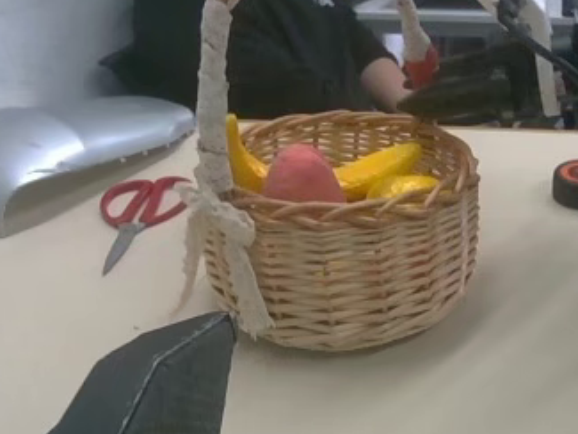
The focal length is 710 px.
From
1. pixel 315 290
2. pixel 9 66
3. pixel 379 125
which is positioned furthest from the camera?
pixel 9 66

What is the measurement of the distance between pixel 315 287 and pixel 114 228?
31.7cm

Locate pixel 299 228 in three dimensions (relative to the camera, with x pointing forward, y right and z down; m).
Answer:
(0.403, 0.006, 0.007)

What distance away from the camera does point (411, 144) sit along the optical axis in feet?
1.72

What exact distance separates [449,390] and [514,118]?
0.670ft

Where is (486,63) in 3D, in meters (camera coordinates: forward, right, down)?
(0.485, 0.136, -0.107)

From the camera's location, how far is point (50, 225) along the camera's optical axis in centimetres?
70.0

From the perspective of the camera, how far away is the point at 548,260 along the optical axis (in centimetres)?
52.4

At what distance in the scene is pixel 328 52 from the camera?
1285 mm

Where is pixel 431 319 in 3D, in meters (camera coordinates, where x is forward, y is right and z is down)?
(0.447, 0.091, 0.067)

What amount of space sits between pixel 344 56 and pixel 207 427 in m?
1.29

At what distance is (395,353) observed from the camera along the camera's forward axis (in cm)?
44.4

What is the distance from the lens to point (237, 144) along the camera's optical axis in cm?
47.1

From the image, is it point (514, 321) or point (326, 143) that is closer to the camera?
point (514, 321)

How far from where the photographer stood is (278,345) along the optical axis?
0.47 meters

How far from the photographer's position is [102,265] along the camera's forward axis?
617 millimetres

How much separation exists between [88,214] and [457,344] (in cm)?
41.0

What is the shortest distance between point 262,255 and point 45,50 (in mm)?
749

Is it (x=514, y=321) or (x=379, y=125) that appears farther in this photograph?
(x=379, y=125)

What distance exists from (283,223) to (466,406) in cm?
15.0

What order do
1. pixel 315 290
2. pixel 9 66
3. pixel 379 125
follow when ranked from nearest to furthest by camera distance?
pixel 315 290 < pixel 379 125 < pixel 9 66

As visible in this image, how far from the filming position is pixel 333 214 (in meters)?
0.40
